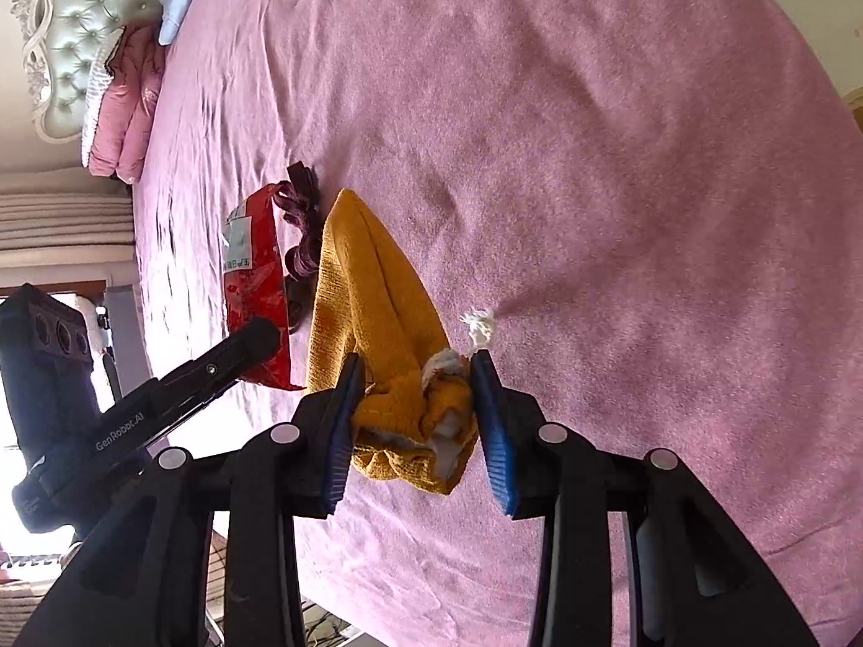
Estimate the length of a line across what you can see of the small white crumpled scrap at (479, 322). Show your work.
Actual size: about 2.4 cm
Edge pixels: (474, 309), (489, 346)
Apparent size = sqrt((489 - 474)^2 + (346 - 309)^2) = 40 px
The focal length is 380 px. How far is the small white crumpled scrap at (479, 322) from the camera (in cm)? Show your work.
Distance from the camera = focal length * actual size / apparent size = 380 * 2.4 / 40 = 22.8 cm
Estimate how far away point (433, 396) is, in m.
0.104
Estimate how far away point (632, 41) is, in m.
0.149
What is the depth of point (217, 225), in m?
0.537
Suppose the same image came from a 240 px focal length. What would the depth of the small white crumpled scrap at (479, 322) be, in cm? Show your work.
Distance from the camera = focal length * actual size / apparent size = 240 * 2.4 / 40 = 14.4 cm
